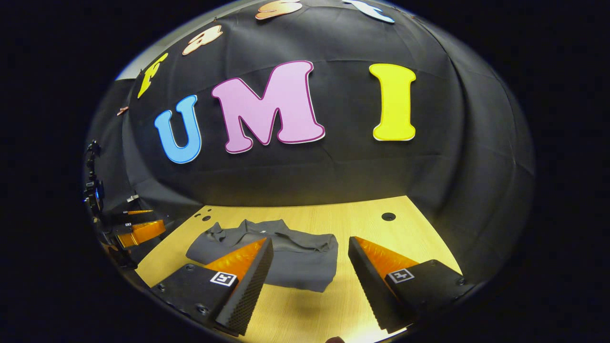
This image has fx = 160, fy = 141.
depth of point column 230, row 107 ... 41.5 centimetres
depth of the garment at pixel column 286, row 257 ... 38.0 centimetres
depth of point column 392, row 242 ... 36.0 centimetres
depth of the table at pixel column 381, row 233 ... 40.9 centimetres
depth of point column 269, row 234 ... 49.4 centimetres
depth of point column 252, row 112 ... 42.4 centimetres
